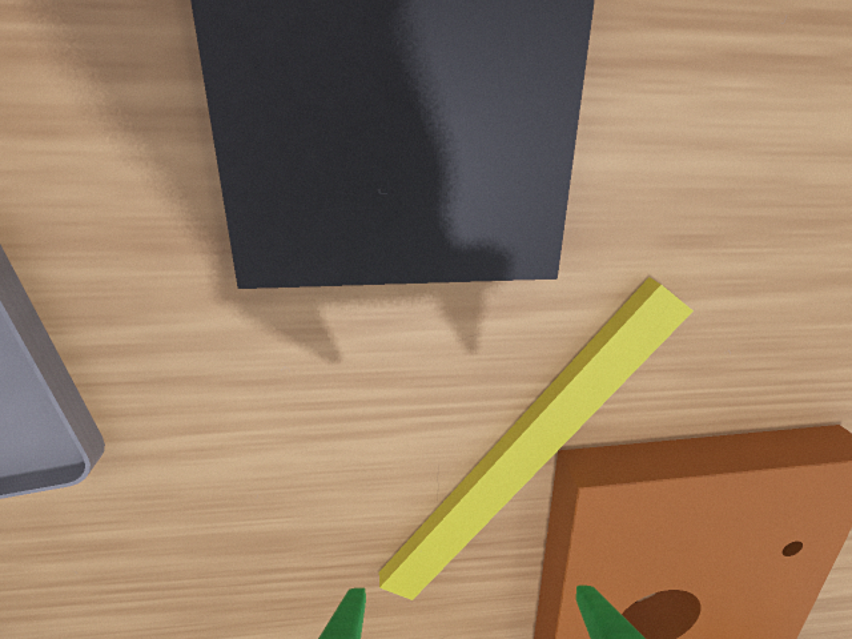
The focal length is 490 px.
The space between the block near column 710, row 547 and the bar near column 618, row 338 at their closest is 7 mm.
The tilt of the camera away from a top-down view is 26°.
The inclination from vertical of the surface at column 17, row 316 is 1°.
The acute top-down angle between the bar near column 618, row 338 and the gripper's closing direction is 54°.
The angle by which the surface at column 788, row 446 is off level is 90°.
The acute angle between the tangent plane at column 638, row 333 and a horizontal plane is 0°.
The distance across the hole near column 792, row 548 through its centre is 9 mm.
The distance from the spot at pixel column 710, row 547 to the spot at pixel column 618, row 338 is 109 mm.
